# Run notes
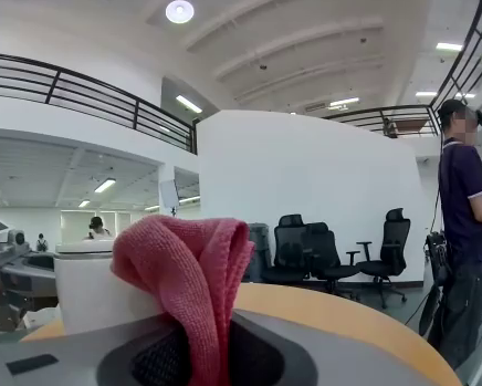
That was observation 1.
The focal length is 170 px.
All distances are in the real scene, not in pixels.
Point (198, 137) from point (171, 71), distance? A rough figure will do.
around 2.0 m
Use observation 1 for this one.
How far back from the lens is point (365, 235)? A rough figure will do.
around 2.2 m
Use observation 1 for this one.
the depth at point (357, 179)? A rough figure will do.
around 2.5 m
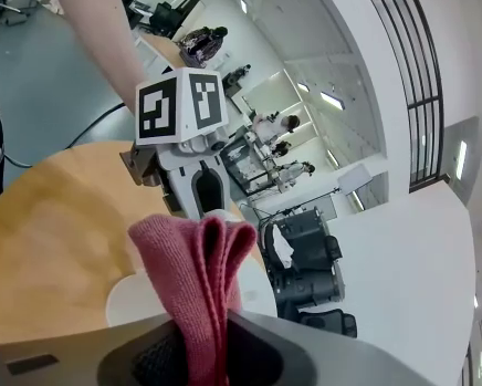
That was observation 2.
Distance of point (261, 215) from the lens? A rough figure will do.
around 3.1 m
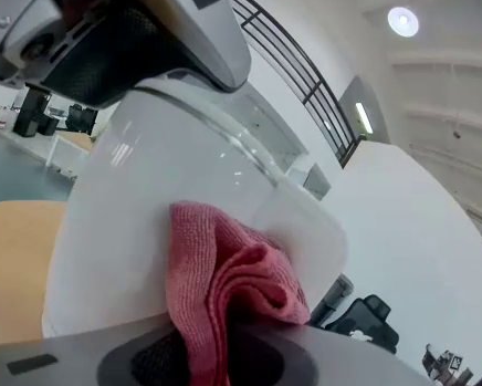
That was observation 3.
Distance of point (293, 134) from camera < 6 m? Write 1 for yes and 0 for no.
1
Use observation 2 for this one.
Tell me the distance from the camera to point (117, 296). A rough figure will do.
around 0.2 m
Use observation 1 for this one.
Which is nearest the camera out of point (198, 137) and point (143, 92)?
point (143, 92)
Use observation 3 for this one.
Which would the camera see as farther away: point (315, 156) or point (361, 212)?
point (315, 156)
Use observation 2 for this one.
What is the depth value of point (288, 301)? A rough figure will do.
around 1.9 m
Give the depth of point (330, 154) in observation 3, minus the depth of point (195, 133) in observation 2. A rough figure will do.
3.0 m
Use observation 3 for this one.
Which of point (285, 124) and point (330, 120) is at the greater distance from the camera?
point (330, 120)
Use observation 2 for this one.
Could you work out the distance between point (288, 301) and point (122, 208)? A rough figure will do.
around 2.3 m
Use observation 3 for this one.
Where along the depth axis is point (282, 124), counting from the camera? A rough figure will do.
around 2.8 m
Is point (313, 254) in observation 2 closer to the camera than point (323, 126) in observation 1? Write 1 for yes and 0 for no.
1
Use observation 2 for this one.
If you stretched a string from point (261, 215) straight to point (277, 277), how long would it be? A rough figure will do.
around 1.2 m
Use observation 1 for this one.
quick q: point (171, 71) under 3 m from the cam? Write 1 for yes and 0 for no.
0
